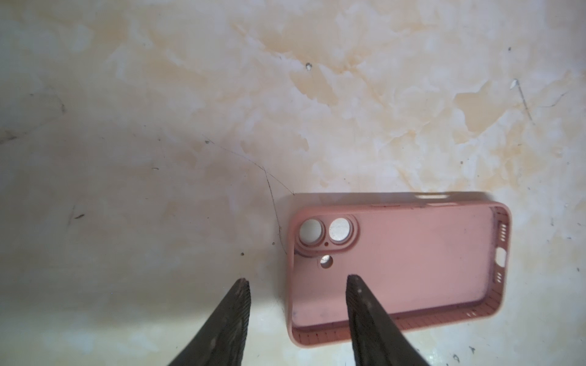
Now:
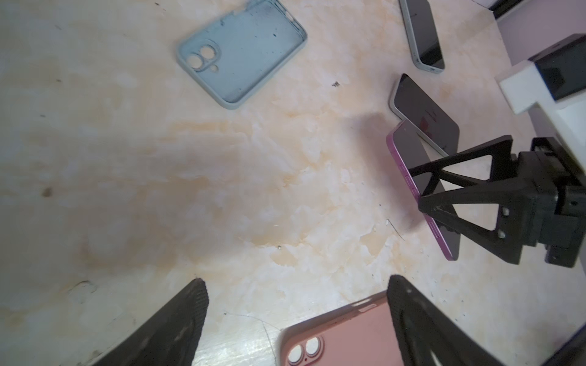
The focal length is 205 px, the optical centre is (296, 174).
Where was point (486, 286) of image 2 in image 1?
out of view
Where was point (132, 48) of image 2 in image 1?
out of view
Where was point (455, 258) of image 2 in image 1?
out of view
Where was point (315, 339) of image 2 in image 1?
[346, 220]
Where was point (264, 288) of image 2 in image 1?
[274, 124]
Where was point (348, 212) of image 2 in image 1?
[445, 43]
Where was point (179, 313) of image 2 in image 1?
on the gripper
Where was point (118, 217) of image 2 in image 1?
out of view
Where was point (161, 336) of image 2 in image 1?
on the gripper
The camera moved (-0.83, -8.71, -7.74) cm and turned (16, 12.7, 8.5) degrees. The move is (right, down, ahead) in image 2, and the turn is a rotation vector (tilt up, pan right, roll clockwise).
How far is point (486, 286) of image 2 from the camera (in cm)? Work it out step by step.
Match in image 1: out of view, so can't triangulate
Depth ~ 30.3 cm
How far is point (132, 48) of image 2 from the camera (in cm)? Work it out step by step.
Match in image 1: out of view, so can't triangulate
Depth ~ 18.5 cm
